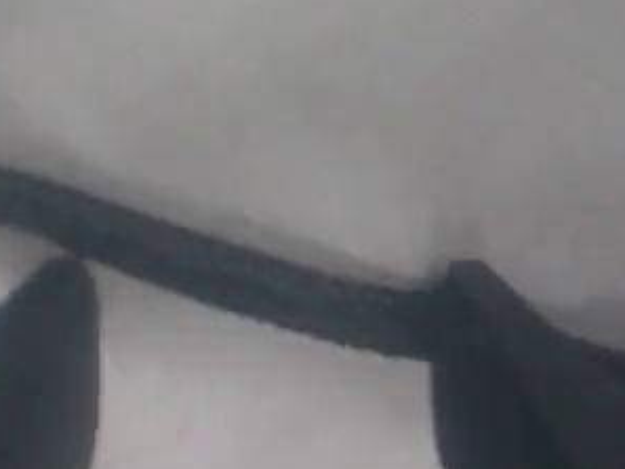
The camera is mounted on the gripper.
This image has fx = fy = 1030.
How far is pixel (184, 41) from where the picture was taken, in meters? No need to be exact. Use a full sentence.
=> Pixel (184, 41) appears at a camera distance of 0.11 meters.
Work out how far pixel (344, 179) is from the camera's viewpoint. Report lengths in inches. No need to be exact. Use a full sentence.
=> The range from the camera to pixel (344, 179) is 5 inches.
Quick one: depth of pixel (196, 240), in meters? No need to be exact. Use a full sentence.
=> Pixel (196, 240) is at a depth of 0.12 meters.
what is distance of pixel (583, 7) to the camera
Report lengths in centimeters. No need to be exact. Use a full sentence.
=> Along the camera's viewing axis, pixel (583, 7) is 11 centimeters out.
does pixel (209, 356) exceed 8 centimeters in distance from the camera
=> Yes
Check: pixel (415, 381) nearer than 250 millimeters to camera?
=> Yes
